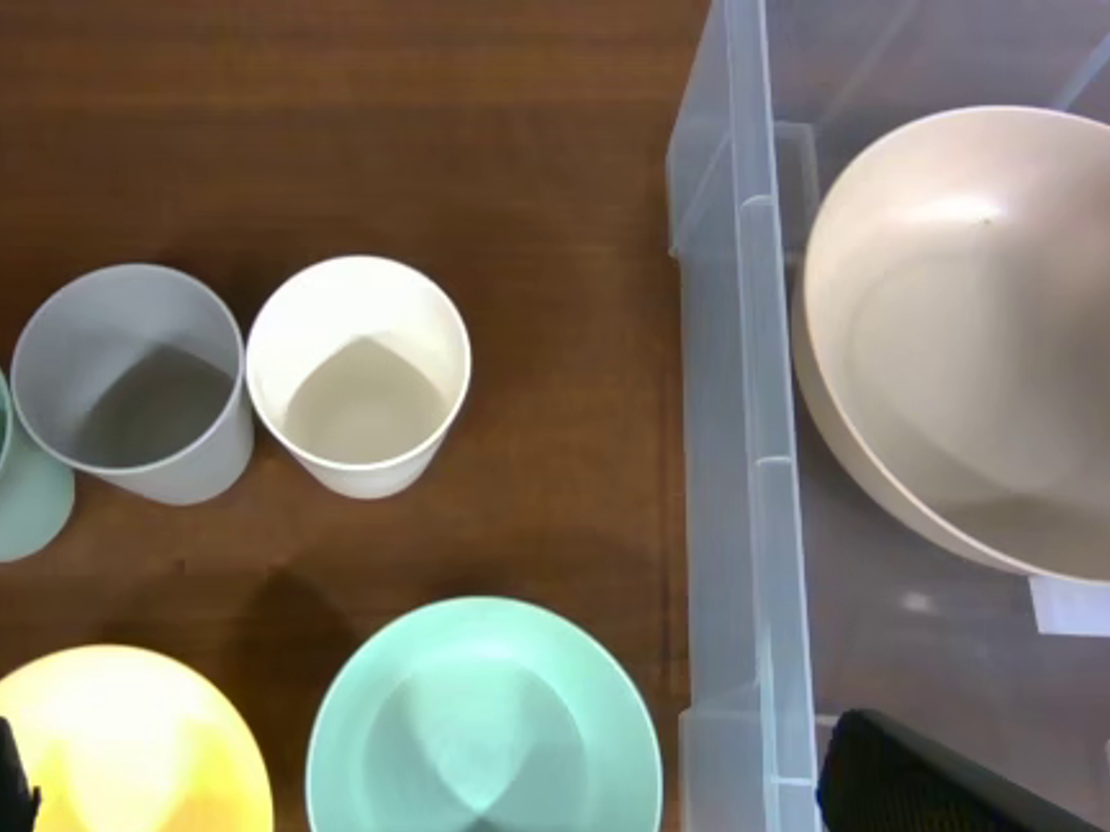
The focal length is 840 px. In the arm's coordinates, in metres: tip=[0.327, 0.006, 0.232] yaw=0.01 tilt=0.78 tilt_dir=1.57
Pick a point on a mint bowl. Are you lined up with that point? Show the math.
Mint bowl: at (484, 756)
Spot straight below the gripper: (423, 747)
Gap right in the image ~ 0.023 m
Gap up in the image ~ -0.003 m
Image right, in the arm's axes = (cos(yaw), sin(yaw)) = (cos(0.01), sin(0.01)) = (1.000, 0.010)
Image up, in the arm's axes = (-sin(yaw), cos(yaw)) = (-0.010, 1.000)
Move = gap right * image right + gap up * image up = 0.023 * (1.000, 0.010) + (-0.003) * (-0.010, 1.000) = (0.023, -0.003) m
Goal = tip + move = (0.327, 0.006) + (0.023, -0.003) = (0.350, 0.003) m
Distance to move = sqrt(0.023**2 + (-0.003)**2) = 0.023 m
Lined up (within 0.02 m)? 0.023 >= 0.02, so no
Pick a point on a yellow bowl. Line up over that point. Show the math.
Yellow bowl: at (124, 769)
Spot straight below the gripper: (423, 747)
Gap right in the image ~ -0.115 m
Gap up in the image ~ -0.010 m
Image right, in the arm's axes = (cos(yaw), sin(yaw)) = (cos(0.01), sin(0.01)) = (1.000, 0.010)
Image up, in the arm's axes = (-sin(yaw), cos(yaw)) = (-0.010, 1.000)
Move = gap right * image right + gap up * image up = -0.115 * (1.000, 0.010) + (-0.010) * (-0.010, 1.000) = (-0.115, -0.011) m
Goal = tip + move = (0.327, 0.006) + (-0.115, -0.011) = (0.212, -0.005) m
Distance to move = sqrt((-0.115)**2 + (-0.011)**2) = 0.116 m
Lined up before moving (within 0.02 m)? 0.116 >= 0.02, so no
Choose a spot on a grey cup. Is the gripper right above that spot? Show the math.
Grey cup: at (137, 381)
Spot straight below the gripper: (423, 747)
Gap right in the image ~ -0.122 m
Gap up in the image ~ 0.142 m
Image right, in the arm's axes = (cos(yaw), sin(yaw)) = (cos(0.01), sin(0.01)) = (1.000, 0.010)
Image up, in the arm's axes = (-sin(yaw), cos(yaw)) = (-0.010, 1.000)
Move = gap right * image right + gap up * image up = -0.122 * (1.000, 0.010) + 0.142 * (-0.010, 1.000) = (-0.123, 0.141) m
Goal = tip + move = (0.327, 0.006) + (-0.123, 0.141) = (0.204, 0.147) m
Distance to move = sqrt((-0.123)**2 + 0.141**2) = 0.187 m
Lined up (within 0.02 m)? 0.187 >= 0.02, so no
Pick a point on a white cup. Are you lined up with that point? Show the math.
White cup: at (355, 373)
Spot straight below the gripper: (423, 747)
Gap right in the image ~ -0.031 m
Gap up in the image ~ 0.151 m
Image right, in the arm's axes = (cos(yaw), sin(yaw)) = (cos(0.01), sin(0.01)) = (1.000, 0.010)
Image up, in the arm's axes = (-sin(yaw), cos(yaw)) = (-0.010, 1.000)
Move = gap right * image right + gap up * image up = -0.031 * (1.000, 0.010) + 0.151 * (-0.010, 1.000) = (-0.033, 0.151) m
Goal = tip + move = (0.327, 0.006) + (-0.033, 0.151) = (0.294, 0.157) m
Distance to move = sqrt((-0.033)**2 + 0.151**2) = 0.155 m
Lined up (within 0.02 m)? 0.155 >= 0.02, so no
